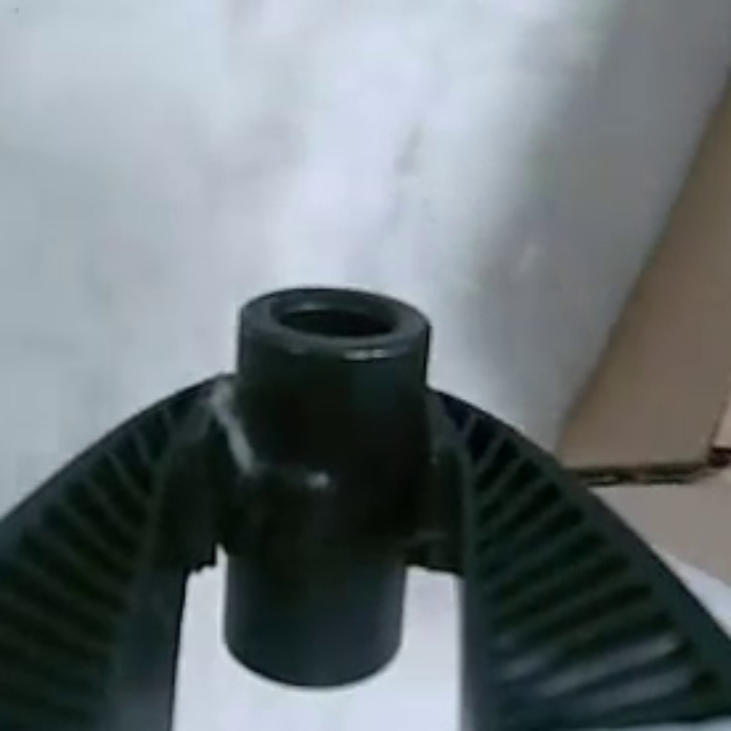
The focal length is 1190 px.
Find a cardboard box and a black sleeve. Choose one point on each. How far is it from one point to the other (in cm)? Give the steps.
Cardboard box: at (676, 321), depth ≈ 15.8 cm
Black sleeve: at (329, 372), depth ≈ 11.2 cm
Offset across the image ≈ 4.4 cm
Depth offset = 15.8 − 11.2 = 4.6 cm
Distance = √(offset across the image² + depth offset²) = √(4.4² + 4.6²) = 6.4 cm
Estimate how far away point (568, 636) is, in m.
0.092
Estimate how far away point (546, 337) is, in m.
0.179
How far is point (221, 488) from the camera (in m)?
0.117
